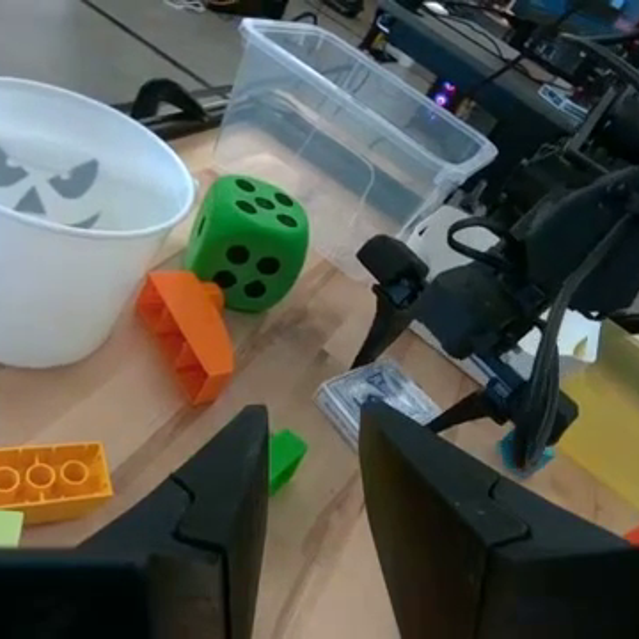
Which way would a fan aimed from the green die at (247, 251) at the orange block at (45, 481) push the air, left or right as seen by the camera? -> left
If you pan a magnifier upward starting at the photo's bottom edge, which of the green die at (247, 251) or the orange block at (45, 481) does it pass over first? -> the orange block
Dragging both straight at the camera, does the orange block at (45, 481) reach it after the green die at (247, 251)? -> no
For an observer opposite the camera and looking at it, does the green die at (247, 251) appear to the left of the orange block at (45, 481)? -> yes
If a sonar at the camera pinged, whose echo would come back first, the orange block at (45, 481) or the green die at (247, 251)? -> the orange block
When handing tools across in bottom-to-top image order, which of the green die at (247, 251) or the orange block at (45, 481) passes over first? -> the orange block
